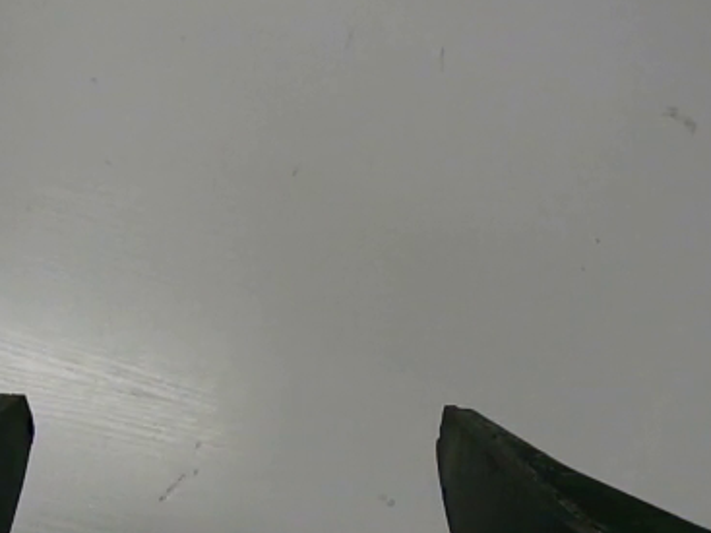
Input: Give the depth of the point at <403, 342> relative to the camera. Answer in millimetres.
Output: Around 475 millimeters
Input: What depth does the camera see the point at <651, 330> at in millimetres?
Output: Around 519 millimeters
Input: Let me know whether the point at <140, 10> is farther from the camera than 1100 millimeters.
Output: Nope
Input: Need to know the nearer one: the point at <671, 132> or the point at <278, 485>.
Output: The point at <278, 485>
